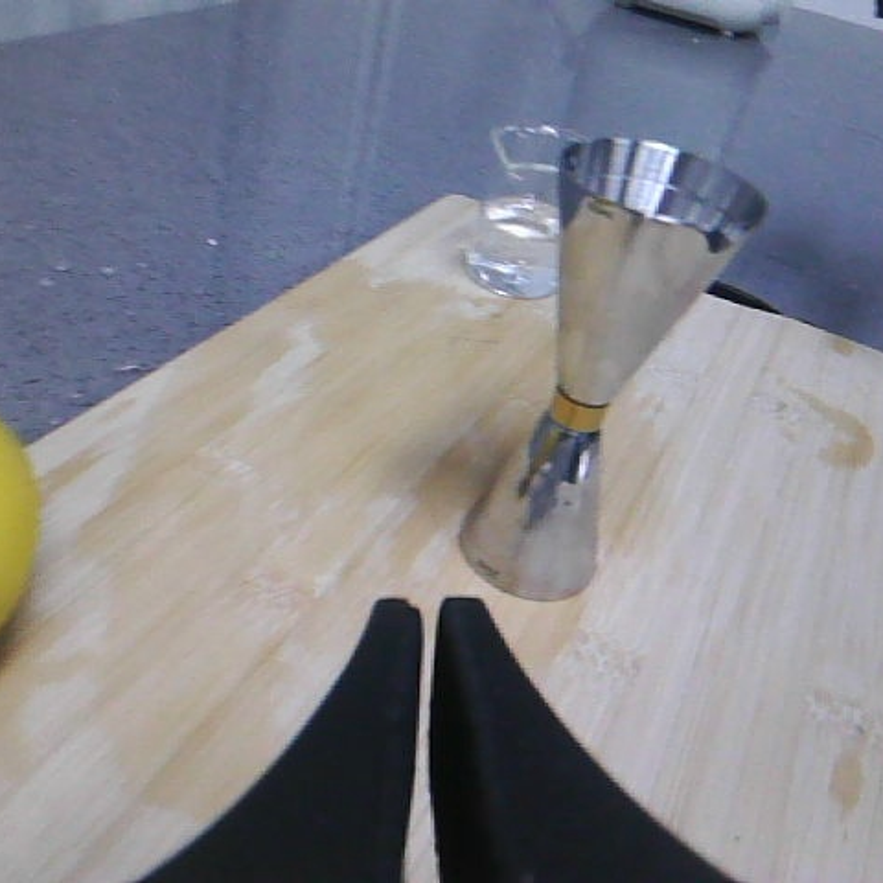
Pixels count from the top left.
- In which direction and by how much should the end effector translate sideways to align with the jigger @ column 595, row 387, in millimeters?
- Just about 42 mm right.
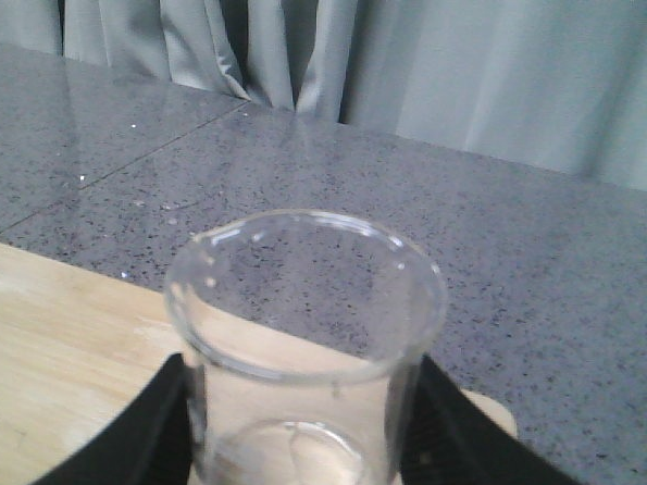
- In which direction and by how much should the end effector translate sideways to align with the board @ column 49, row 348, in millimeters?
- Just about 73 mm left.
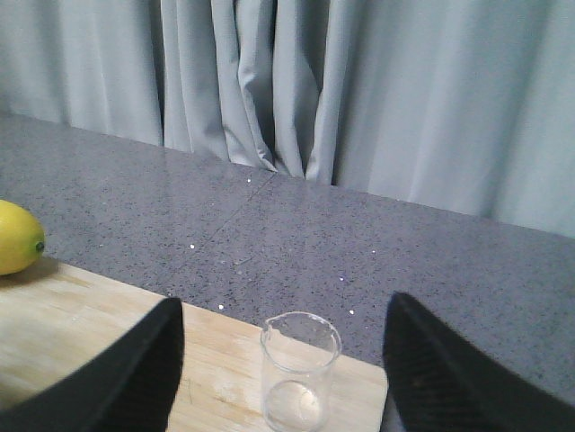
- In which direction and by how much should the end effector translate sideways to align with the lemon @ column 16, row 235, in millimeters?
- Just about 218 mm left.
